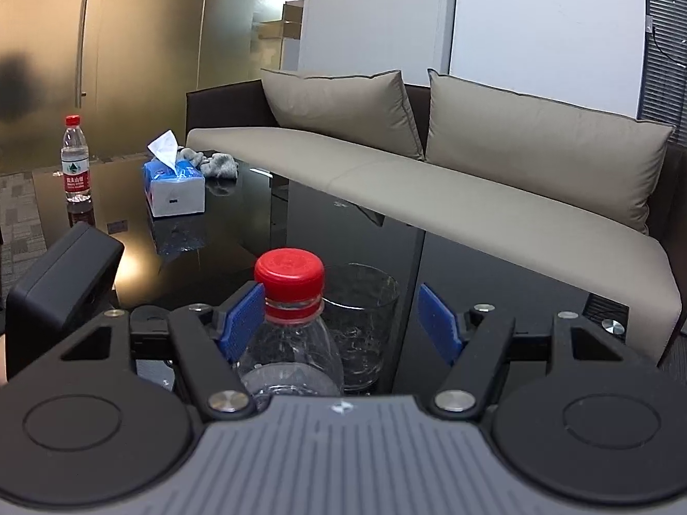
(1) Moving the center of a region of interest from the cap at [292, 274] over to the bottle at [74, 151], is the horizontal move to the left or right?
Solution: left
(2) After a left-right flip of the image, is the cap at [292, 274] to the left or right of the bottle at [74, 151]?
Solution: left
